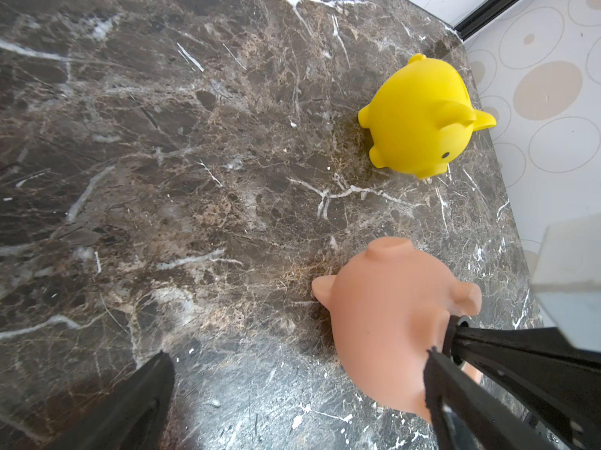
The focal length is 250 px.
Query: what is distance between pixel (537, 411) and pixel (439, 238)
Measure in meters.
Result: It's about 0.256 meters.
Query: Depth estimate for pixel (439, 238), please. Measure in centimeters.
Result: I'd say 37.5 centimeters.
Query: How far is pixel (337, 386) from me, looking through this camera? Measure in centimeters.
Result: Roughly 23.2 centimeters.
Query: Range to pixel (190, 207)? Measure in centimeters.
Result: 18.9 centimeters from the camera.
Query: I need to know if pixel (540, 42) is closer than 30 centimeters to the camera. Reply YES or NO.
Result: NO
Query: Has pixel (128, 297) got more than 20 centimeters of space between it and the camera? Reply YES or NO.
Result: NO
